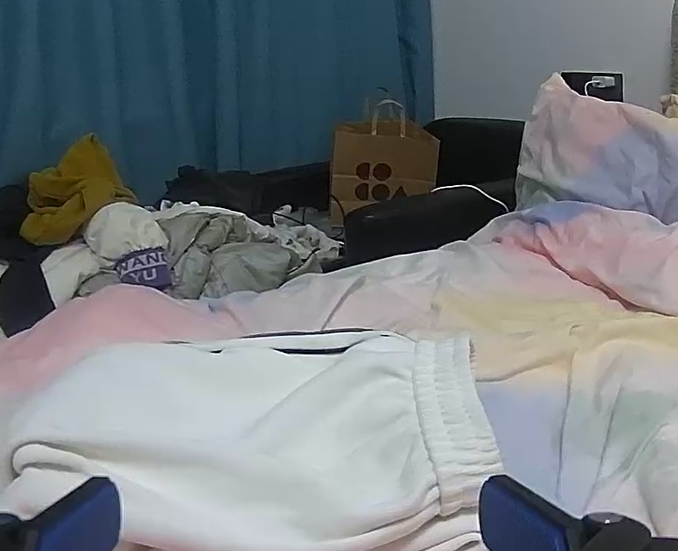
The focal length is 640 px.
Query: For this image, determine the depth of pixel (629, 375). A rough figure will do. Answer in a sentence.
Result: I'd estimate 0.5 metres.
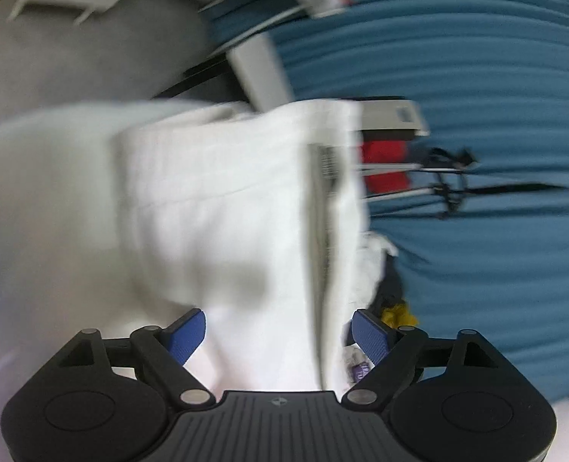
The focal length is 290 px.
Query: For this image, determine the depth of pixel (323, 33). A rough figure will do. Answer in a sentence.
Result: I'd estimate 1.3 metres.
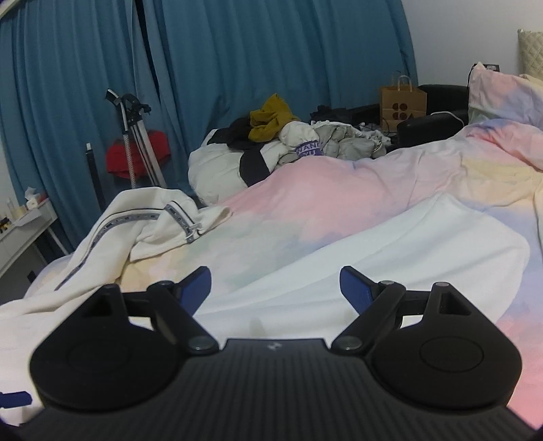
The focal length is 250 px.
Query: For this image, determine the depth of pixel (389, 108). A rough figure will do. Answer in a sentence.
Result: I'd estimate 1.4 metres.
